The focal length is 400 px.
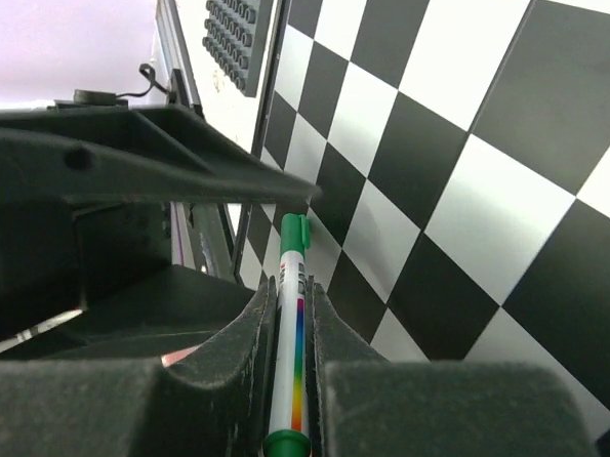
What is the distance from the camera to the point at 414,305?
14.1 cm

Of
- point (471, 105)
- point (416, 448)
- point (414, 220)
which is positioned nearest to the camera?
point (416, 448)

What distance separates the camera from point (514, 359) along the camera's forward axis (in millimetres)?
107

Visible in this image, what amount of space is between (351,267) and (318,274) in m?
0.031

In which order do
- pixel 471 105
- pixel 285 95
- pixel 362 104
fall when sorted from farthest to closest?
pixel 285 95 → pixel 362 104 → pixel 471 105

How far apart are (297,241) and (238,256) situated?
0.467 feet

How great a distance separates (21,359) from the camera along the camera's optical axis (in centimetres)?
13.7

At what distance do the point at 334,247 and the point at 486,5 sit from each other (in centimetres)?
11.0

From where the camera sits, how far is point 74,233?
0.516ft

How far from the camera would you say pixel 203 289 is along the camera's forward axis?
189 mm

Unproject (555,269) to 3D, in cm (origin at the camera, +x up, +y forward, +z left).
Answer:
(-1.0, 9.7, -6.1)

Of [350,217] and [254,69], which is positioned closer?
[350,217]

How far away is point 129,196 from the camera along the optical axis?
0.429 feet

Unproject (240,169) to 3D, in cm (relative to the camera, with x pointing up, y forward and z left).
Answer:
(2.3, 15.7, 2.5)

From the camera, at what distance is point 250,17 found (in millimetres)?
285

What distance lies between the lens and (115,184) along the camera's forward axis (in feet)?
0.421

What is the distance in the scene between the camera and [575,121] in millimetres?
91

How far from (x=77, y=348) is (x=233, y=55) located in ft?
0.825

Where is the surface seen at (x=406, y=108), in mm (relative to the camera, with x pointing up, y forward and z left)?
(42, 140, -35)

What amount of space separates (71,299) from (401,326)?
0.137 meters

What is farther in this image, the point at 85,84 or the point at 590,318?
the point at 85,84

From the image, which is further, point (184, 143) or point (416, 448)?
point (184, 143)

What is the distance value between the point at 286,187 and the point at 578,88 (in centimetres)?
9.1
